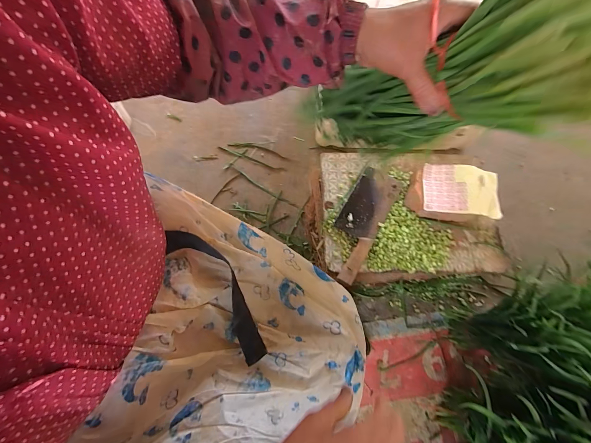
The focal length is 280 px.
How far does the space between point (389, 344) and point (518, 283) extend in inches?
14.98

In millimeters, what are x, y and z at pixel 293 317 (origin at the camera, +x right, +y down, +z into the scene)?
(-3, 139, 405)

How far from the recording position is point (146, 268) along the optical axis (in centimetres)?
23.3

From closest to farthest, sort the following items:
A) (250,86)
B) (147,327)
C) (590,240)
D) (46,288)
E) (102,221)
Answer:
(46,288) → (102,221) → (147,327) → (250,86) → (590,240)

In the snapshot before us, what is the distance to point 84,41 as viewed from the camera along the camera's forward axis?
0.17m

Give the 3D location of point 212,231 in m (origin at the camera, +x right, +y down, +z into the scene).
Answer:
(-0.113, 0.013, 0.378)

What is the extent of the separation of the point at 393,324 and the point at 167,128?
106.6cm

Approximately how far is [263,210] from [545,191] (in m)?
1.06

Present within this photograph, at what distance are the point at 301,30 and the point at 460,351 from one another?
0.94 metres

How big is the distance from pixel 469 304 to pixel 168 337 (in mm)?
923

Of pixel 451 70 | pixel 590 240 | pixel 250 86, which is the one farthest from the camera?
pixel 590 240

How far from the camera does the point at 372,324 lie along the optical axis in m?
0.86

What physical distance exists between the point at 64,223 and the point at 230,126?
3.268 feet

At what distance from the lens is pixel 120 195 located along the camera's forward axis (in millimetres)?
189

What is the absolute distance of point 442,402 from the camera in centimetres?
77.3

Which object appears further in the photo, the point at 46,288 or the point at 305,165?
the point at 305,165

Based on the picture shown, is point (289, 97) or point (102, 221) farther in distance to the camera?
point (289, 97)

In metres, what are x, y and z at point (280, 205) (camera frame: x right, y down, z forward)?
(-0.052, -0.055, 0.983)

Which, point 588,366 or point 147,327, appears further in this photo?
point 588,366

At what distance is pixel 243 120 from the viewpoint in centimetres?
109.6

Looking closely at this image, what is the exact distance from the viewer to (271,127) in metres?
1.09

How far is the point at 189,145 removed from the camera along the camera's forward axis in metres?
1.05

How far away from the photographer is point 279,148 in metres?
1.06
